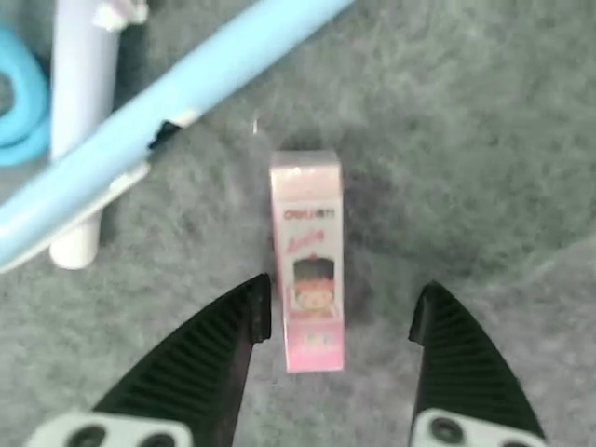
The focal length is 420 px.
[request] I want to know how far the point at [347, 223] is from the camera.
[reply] approx. 11.5 cm
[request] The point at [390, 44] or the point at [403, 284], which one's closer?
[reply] the point at [390, 44]
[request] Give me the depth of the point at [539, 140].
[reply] approx. 10.4 cm
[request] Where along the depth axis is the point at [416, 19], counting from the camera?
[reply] approx. 9.4 cm
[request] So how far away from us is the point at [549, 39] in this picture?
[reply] approx. 9.4 cm
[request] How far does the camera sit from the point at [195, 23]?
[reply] approx. 9.6 cm
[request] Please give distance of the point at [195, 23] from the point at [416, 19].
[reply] approx. 5.0 cm
